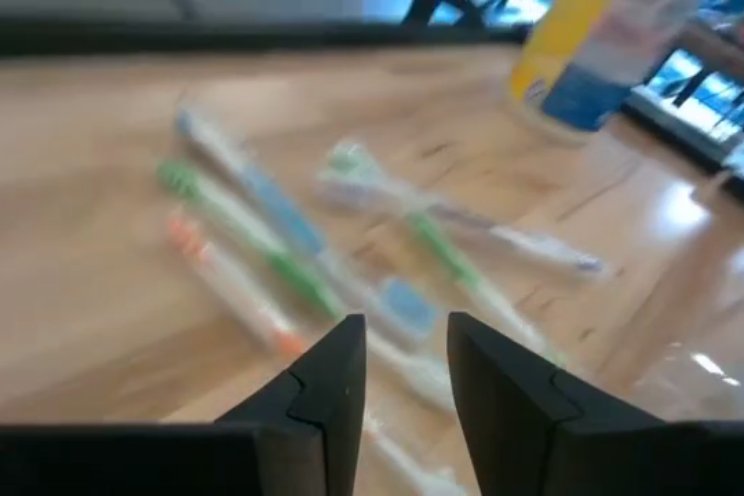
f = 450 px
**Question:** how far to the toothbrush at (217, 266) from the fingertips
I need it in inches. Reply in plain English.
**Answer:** From the end effector fingertips to the toothbrush at (217, 266) it is 4.8 inches.

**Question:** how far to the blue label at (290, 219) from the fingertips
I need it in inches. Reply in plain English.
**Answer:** From the end effector fingertips to the blue label at (290, 219) it is 5.3 inches.

